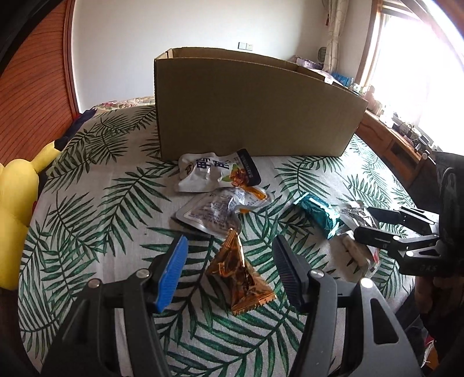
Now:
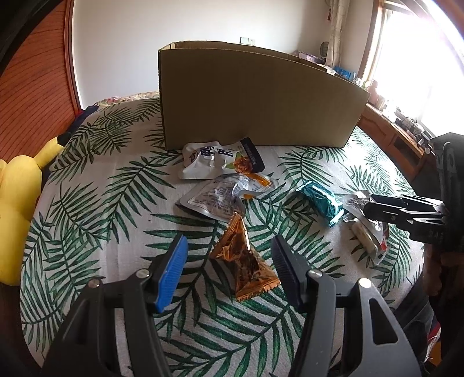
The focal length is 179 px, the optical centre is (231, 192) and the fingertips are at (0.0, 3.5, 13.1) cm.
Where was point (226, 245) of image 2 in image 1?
[221, 262]
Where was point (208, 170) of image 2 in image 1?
[205, 183]
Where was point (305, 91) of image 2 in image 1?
[302, 102]
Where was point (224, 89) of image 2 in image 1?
[220, 100]
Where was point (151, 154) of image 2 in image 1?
[147, 164]
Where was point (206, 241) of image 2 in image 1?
[202, 255]
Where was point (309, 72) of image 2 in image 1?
[307, 82]
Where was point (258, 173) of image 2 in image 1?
[255, 186]
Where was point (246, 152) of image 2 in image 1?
[243, 163]
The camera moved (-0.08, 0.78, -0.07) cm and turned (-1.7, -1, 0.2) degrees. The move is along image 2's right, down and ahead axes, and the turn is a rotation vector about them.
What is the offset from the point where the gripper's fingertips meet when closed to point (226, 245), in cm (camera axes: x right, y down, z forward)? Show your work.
In image 1: (221, 262)
Lens distortion: too large to triangulate
Estimated depth ≈ 11.7 cm
Right of the camera = (x - centre x) · depth / focal length = (226 - 231) · 11.7 / 179 = -0.3 cm
Down from the camera = (y - centre y) · depth / focal length = (245 - 192) · 11.7 / 179 = 3.5 cm
Offset = (right, down, depth) - fingertips = (-0.3, 3.5, 11.7) - (0.0, 3.5, 13.1) = (-0.3, 0.0, -1.4) cm
Between the fingers? yes
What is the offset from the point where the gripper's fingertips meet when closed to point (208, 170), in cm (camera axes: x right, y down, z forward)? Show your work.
In image 1: (205, 183)
Lens distortion: small
Corrected for the turn = (205, 183) rotated by (1.7, 1, -0.2) degrees = (208, 178)
Parallax in y = 178 - 170 = 8 px, too small to triangulate
Estimated depth ≈ 17.4 cm
Right of the camera = (x - centre x) · depth / focal length = (208 - 231) · 17.4 / 179 = -2.2 cm
Down from the camera = (y - centre y) · depth / focal length = (170 - 192) · 17.4 / 179 = -2.1 cm
Offset = (right, down, depth) - fingertips = (-2.2, -2.1, 17.4) - (0.0, 3.5, 13.1) = (-2.2, -5.6, 4.3) cm
Between the fingers? no
